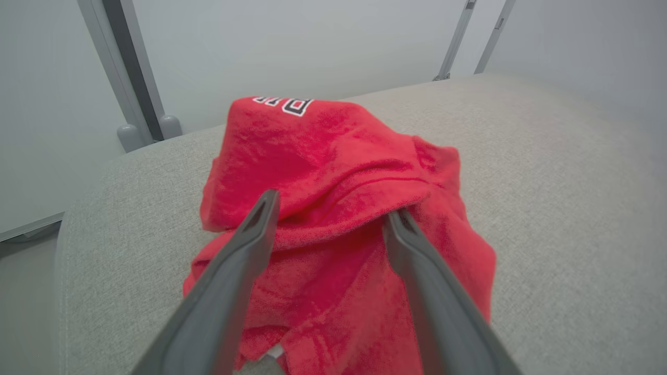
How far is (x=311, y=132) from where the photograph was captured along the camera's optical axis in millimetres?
125

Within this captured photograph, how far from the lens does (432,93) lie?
1.567 ft

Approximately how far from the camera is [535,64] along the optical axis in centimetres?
79.9

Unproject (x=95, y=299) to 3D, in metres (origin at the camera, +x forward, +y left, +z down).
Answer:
(0.178, 0.173, 0.084)

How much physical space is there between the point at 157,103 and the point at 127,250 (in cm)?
44.1

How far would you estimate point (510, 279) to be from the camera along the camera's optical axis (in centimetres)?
19.4

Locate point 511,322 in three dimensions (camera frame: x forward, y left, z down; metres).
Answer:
(0.171, -0.126, 0.095)

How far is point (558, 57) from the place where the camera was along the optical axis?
2.423 feet

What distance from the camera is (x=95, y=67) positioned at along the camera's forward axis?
425mm

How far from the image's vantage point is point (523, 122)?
1.327ft

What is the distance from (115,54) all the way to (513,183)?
0.651 metres

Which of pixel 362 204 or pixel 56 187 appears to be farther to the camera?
pixel 56 187

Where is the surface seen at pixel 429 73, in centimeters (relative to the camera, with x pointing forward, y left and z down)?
(102.1, -39.8, -45.3)

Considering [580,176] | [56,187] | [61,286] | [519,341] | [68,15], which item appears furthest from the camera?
[56,187]

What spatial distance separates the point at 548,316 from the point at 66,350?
34.1 centimetres

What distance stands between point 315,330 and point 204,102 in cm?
60.0

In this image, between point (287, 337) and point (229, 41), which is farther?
point (229, 41)

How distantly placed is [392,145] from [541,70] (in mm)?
993

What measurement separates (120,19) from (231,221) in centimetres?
51.3

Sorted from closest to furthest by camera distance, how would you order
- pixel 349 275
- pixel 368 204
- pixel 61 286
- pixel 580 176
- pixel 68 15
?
pixel 368 204 < pixel 349 275 < pixel 61 286 < pixel 580 176 < pixel 68 15

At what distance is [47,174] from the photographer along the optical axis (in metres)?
0.468

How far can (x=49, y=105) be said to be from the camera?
41.3 cm
